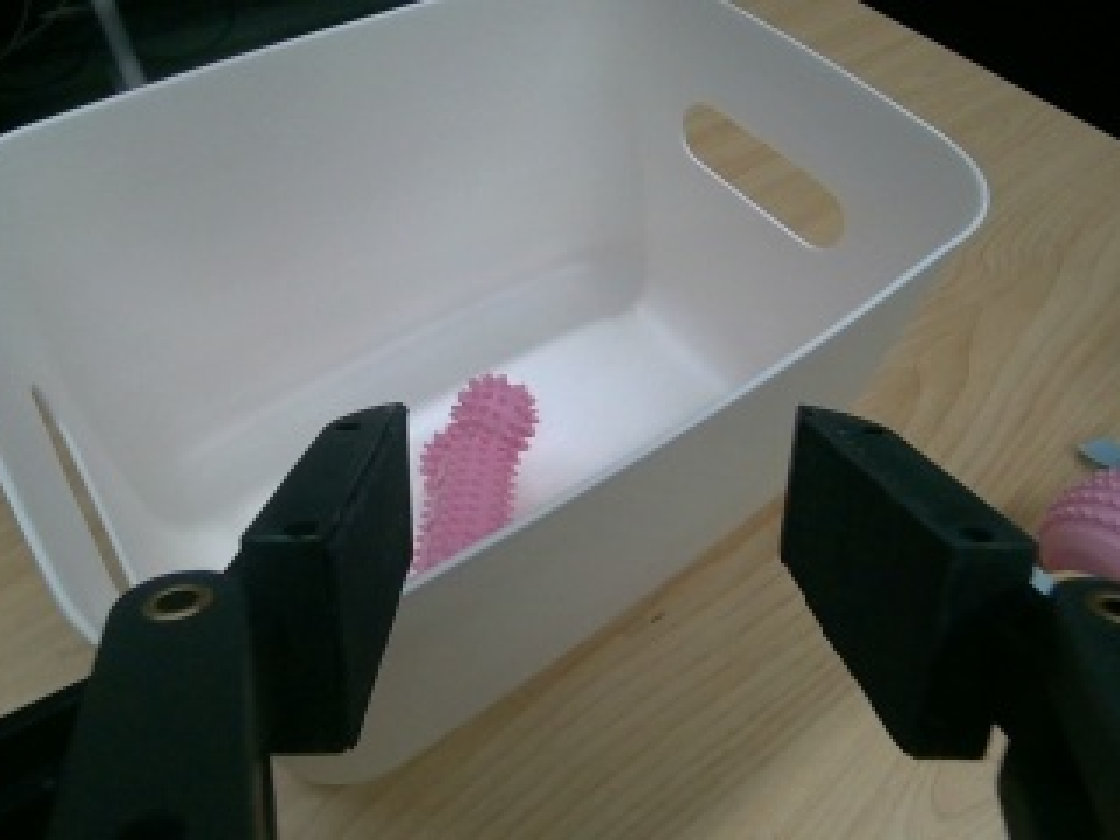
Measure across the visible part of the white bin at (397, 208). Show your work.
Actual size: about 25.9 cm
Opposite edges: (24, 521), (956, 148)
Size in the image = sqrt((956 - 24)^2 + (521 - 148)^2) = 1004 px
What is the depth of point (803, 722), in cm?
27.4
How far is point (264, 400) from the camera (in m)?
0.33
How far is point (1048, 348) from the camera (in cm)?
38.1
